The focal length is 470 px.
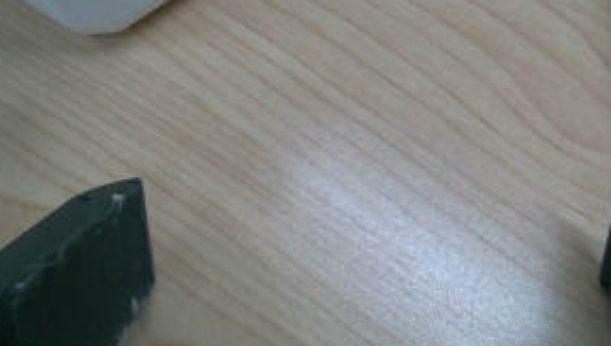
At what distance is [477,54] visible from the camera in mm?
122

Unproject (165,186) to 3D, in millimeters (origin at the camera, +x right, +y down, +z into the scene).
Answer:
(-32, 3, 110)

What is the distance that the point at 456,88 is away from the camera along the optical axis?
0.117 meters

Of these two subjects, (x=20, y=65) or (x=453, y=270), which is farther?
(x=20, y=65)

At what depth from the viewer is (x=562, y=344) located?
0.089 metres

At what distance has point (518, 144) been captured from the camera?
0.358ft

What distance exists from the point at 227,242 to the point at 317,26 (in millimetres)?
65

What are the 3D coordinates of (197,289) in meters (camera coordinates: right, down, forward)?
(-0.022, 0.024, 0.099)

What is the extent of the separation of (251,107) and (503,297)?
0.073m

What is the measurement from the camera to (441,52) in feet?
0.403

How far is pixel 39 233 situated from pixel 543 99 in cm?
11.2

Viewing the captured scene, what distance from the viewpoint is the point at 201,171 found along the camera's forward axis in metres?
0.111

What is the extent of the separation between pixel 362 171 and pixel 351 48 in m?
0.037

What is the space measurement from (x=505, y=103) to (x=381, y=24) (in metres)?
0.040

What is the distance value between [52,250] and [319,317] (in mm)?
52

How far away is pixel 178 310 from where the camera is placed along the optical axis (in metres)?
0.098

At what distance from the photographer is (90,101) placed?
12.2cm

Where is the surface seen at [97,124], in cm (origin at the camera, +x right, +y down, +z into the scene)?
(-5.2, -1.2, 11.9)

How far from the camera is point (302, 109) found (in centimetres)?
11.7

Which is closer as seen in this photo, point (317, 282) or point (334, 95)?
point (317, 282)

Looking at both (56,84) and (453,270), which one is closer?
(453,270)
